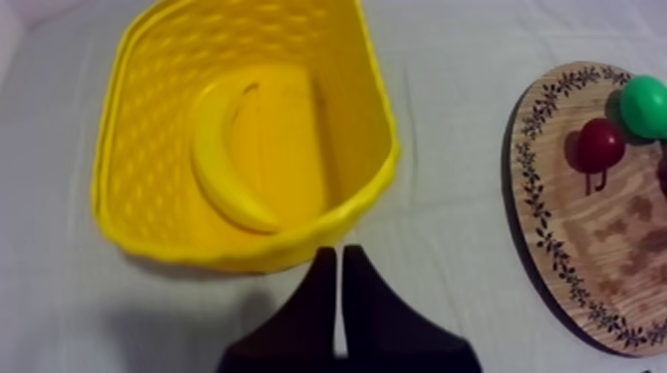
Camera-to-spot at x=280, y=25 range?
roughly 32.2 cm
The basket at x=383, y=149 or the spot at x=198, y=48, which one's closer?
the basket at x=383, y=149
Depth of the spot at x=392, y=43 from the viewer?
roughly 39.7 cm
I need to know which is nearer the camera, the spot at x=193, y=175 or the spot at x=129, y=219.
the spot at x=129, y=219
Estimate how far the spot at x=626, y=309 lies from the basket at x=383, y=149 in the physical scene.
roughly 28.1 cm
